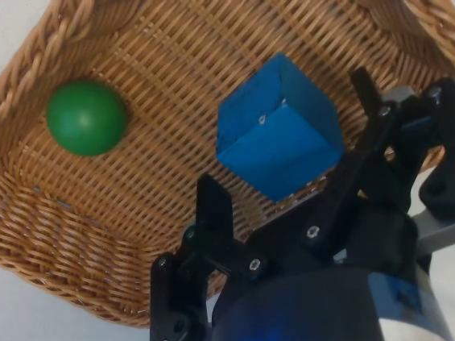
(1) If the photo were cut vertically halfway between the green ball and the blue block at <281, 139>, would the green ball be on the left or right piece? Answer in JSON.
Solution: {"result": "left"}
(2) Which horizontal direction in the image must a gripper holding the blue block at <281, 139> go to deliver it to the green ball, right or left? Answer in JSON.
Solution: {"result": "left"}
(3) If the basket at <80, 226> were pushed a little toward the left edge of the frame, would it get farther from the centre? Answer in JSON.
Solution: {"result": "yes"}
